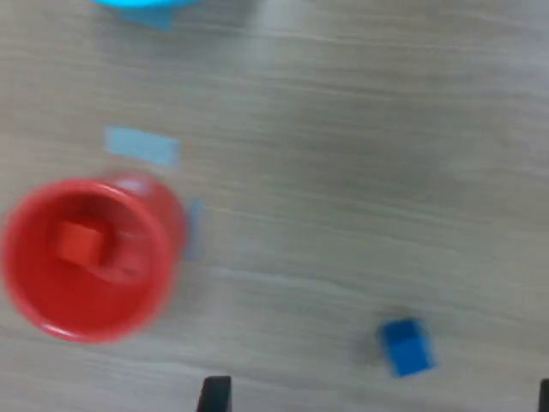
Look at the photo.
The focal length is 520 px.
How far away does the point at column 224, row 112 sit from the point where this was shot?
33.1 centimetres

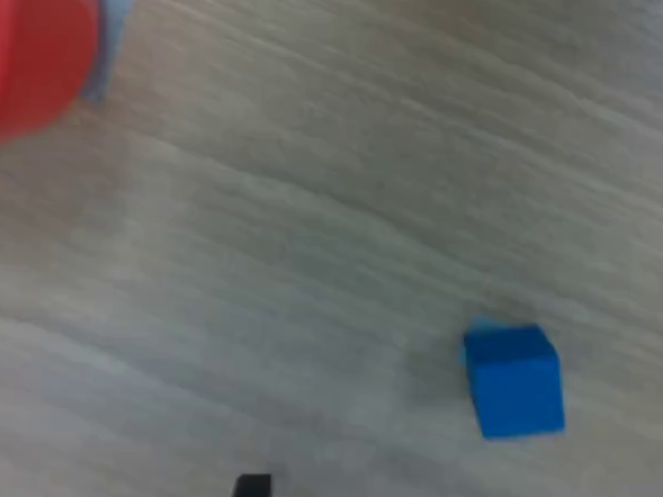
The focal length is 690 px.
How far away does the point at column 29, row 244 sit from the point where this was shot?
23.4 centimetres

